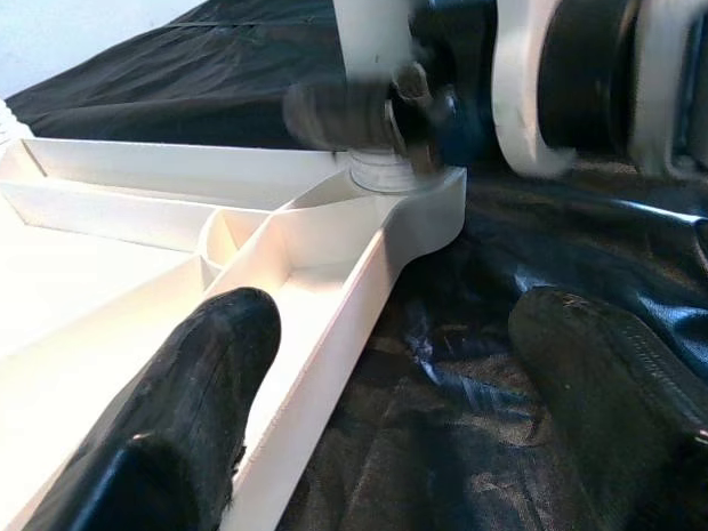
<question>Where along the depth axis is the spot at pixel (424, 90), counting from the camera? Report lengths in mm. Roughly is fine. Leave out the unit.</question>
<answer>127</answer>
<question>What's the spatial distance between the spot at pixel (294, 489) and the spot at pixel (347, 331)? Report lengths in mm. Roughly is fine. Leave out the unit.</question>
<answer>52</answer>
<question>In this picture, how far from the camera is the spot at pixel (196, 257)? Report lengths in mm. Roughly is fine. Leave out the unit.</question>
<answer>186</answer>
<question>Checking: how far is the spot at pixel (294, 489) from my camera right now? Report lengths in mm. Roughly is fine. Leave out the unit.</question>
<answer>143</answer>
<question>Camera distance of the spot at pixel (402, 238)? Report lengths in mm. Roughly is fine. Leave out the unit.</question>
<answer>195</answer>
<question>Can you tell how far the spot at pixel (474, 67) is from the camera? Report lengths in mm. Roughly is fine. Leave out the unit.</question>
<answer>123</answer>
